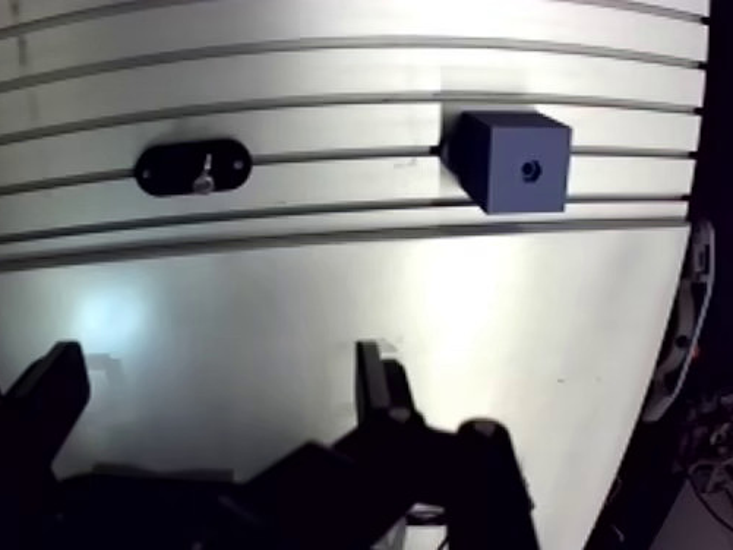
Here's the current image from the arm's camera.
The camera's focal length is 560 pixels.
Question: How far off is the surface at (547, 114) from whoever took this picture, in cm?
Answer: 50 centimeters

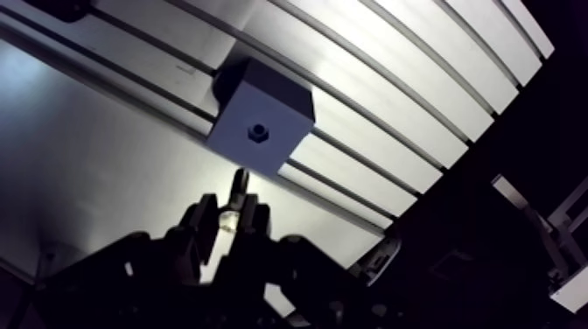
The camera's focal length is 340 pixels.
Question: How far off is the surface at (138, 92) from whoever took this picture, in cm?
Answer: 35 centimeters

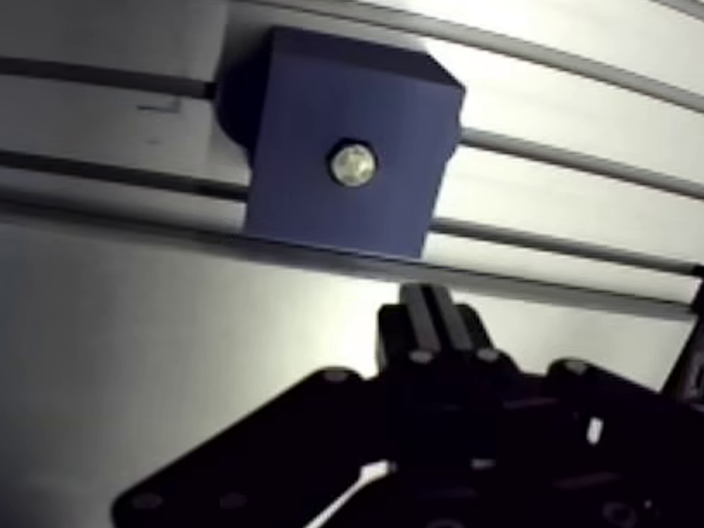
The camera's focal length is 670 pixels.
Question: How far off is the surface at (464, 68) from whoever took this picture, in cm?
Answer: 31 centimeters

